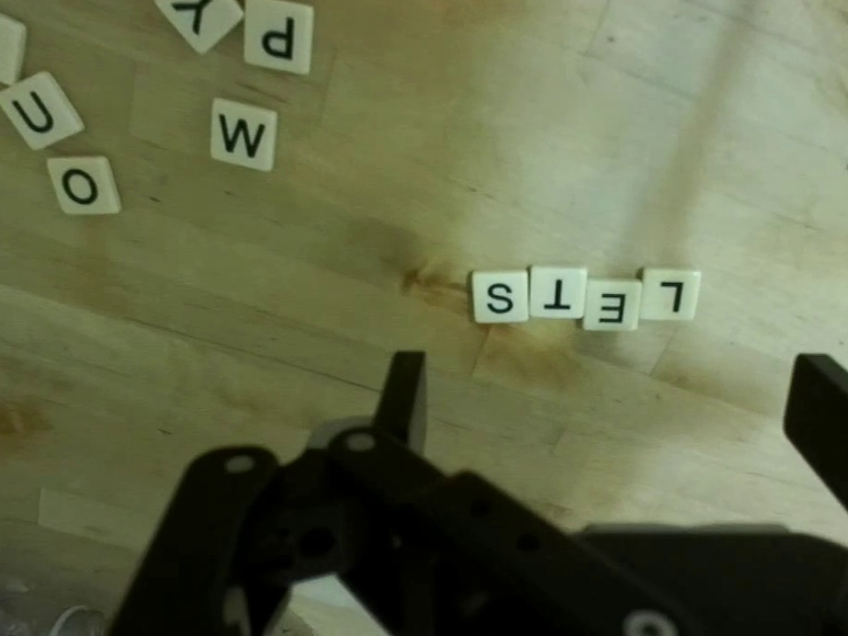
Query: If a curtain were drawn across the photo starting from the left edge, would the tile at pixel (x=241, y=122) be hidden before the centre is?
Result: Yes
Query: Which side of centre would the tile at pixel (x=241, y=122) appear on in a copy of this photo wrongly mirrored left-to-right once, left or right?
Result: Right
